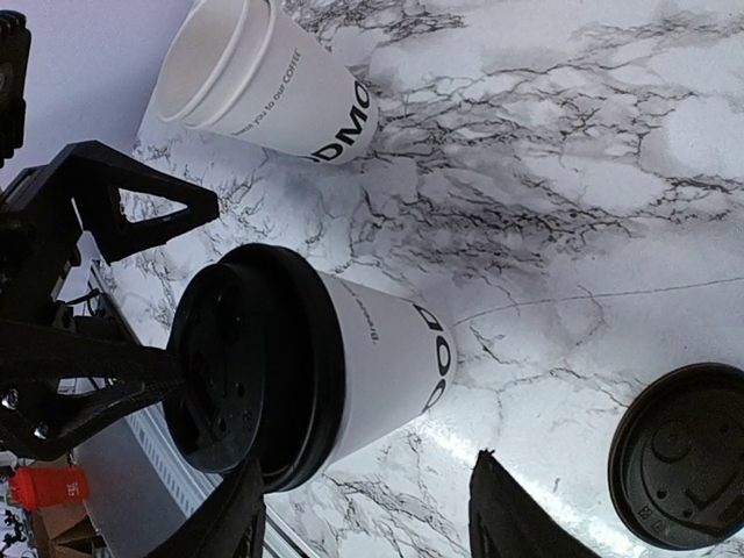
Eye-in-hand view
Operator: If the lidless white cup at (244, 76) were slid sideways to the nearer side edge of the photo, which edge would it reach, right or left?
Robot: Left.
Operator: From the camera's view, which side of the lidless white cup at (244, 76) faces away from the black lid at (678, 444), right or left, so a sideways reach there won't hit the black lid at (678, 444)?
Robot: Left.
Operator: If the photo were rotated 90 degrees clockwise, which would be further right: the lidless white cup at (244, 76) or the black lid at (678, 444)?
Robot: The lidless white cup.
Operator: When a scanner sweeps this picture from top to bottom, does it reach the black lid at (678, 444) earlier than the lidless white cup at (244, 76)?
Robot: No.
